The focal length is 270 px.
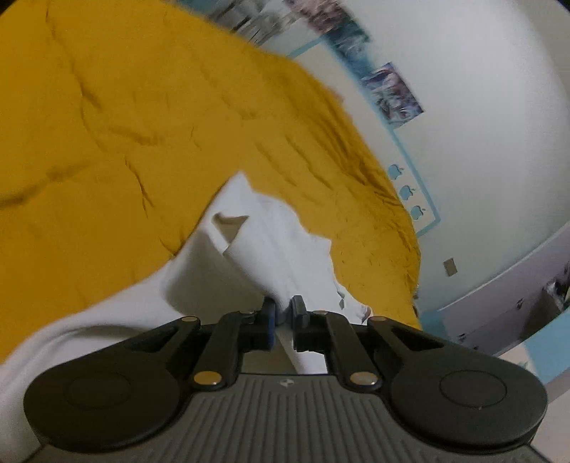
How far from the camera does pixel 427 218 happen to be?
185.1 cm

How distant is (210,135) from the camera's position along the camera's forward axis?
31.4 cm

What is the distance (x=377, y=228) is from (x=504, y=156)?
1.339 metres

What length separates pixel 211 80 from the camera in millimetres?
421

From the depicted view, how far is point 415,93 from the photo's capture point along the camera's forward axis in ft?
5.033

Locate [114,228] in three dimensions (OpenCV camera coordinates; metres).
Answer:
(-0.104, -0.007, 0.136)

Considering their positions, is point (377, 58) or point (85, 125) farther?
point (377, 58)

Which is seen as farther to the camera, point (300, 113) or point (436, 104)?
point (436, 104)

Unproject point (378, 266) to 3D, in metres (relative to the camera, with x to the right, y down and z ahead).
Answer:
(0.319, 0.098, 0.907)

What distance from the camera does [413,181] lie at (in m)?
1.772

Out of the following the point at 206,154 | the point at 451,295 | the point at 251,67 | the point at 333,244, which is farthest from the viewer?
the point at 451,295

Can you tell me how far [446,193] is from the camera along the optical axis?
176.3cm

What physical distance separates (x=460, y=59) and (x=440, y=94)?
0.373 m

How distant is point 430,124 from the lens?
1601 millimetres

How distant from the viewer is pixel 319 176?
870 mm

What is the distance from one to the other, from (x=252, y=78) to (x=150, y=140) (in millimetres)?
679

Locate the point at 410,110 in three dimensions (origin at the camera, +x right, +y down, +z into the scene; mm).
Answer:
(861, -909, 1593)

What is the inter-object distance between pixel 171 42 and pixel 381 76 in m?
1.669

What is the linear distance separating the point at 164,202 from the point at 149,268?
62 millimetres

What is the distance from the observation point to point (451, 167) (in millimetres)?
1680

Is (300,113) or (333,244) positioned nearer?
(333,244)

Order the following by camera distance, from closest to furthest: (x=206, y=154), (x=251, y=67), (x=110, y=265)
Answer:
(x=110, y=265) < (x=206, y=154) < (x=251, y=67)

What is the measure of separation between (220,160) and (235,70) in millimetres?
476
